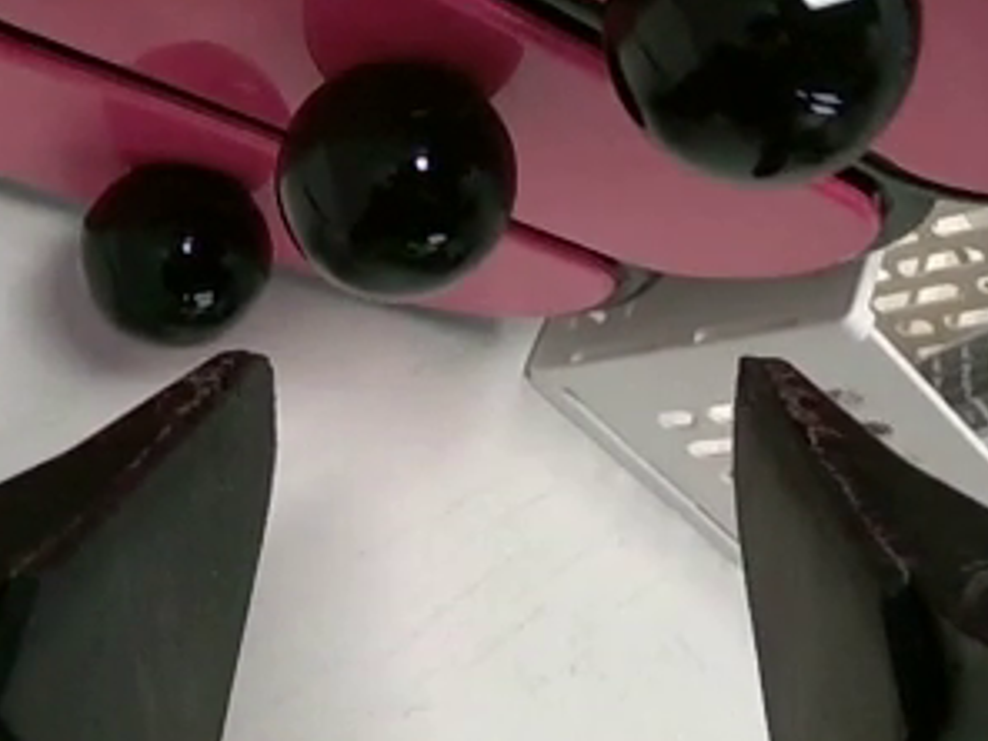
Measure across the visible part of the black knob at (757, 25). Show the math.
Real span ~ 2.9 cm
Opposite edges: (605, 25), (919, 25)
Span in pixels = 919 - 605 = 314 px
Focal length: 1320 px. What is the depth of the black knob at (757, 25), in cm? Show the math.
Distance from the camera = focal length * real span / span in pixels = 1320 * 2.9 / 314 = 12.2 cm
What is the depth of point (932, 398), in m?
0.257
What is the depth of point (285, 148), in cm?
16.4
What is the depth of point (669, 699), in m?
0.317
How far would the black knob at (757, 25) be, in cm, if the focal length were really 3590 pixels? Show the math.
Distance from the camera = focal length * real span / span in pixels = 3590 * 2.9 / 314 = 33.2 cm
